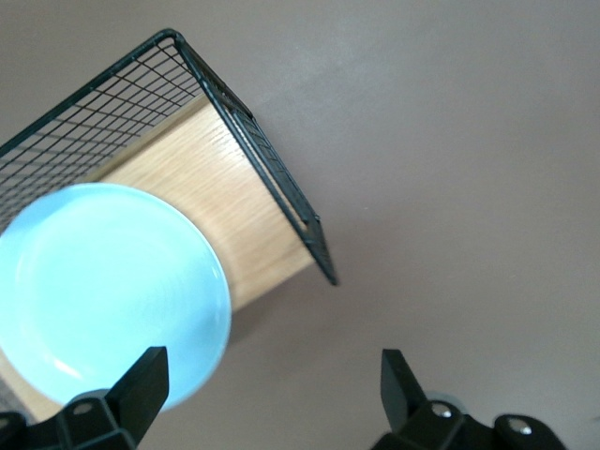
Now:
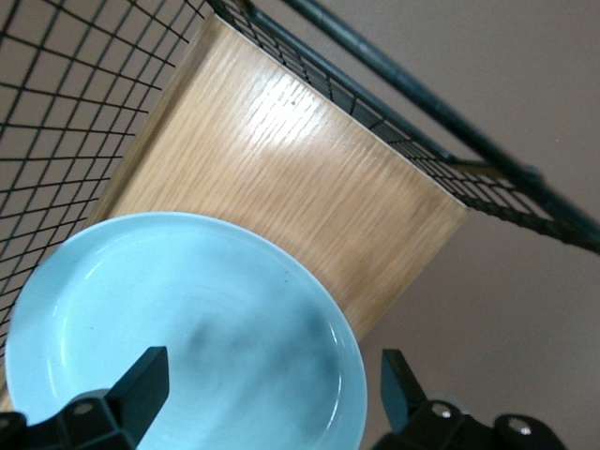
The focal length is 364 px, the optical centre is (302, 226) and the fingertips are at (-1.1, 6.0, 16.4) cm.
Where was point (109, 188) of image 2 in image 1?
[109, 162]
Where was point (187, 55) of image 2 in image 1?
[190, 104]
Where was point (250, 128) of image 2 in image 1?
[212, 161]
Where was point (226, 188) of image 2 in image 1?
[185, 190]
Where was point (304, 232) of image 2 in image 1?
[223, 233]
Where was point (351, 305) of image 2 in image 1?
[238, 285]
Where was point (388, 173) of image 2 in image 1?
[282, 218]
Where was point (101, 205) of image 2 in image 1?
[99, 171]
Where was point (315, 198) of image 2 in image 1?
[237, 215]
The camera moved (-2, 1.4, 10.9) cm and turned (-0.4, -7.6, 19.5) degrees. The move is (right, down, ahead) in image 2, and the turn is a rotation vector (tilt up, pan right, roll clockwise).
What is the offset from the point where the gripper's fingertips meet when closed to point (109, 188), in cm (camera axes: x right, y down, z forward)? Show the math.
In image 1: (109, 162)
Lens distortion: small
With the camera's turn undone = (109, 162) rotated by (0.4, 7.6, -19.5) degrees = (156, 220)
Parallax in x = 156 - 109 = 47 px
Pixels from centre = 156 - 302 = -146 px
Depth = (focal length * move right - pixels from centre * move ahead) / parallax = (364 * (-2) - (-146) * 10.9) / 47 = (-728 - (-1591.4)) / 47 = 863.4 / 47 = 18.4 cm
Right of the camera = (x - centre x) * depth / focal length = (109 - 302) * 18.4 / 364 = -9.8 cm
Down from the camera = (y - centre y) * depth / focal length = (188 - 226) * 18.4 / 364 = -1.9 cm
Offset = (right, down, depth) - fingertips = (-9.8, -1.9, 18.4) - (-1.1, 6.0, 16.4) = (-8.7, -7.9, 2.0) cm
Would the fingertips close on that exact spot? no
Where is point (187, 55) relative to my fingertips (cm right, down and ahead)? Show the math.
In image 1: (190, 104)
Lens distortion: small
With the camera's turn undone = (190, 104) rotated by (0.4, 7.6, -19.5) degrees = (207, 141)
Parallax in y = 141 - 55 = 86 px
Pixels from centre = 141 - 226 = -85 px
Depth = (focal length * move down - pixels from centre * move ahead) / parallax = (364 * 1.4 - (-85) * 10.9) / 86 = (509.6 - (-926.5)) / 86 = 1436.1 / 86 = 16.7 cm
Right of the camera = (x - centre x) * depth / focal length = (187 - 302) * 16.7 / 364 = -5.3 cm
Down from the camera = (y - centre y) * depth / focal length = (55 - 226) * 16.7 / 364 = -7.8 cm
Offset = (right, down, depth) - fingertips = (-5.3, -7.8, 16.7) - (-1.1, 6.0, 16.4) = (-4.2, -13.8, 0.3) cm
Would the fingertips close on that exact spot? no
